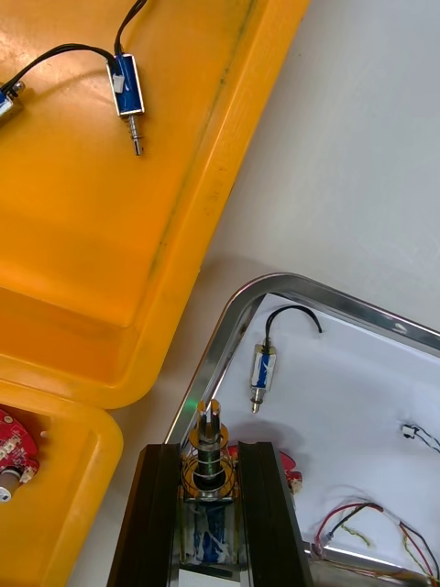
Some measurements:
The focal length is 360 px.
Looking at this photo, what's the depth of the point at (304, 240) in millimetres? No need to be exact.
249
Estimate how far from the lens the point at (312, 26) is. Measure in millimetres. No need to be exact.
213
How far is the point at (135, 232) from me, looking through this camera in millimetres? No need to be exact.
237
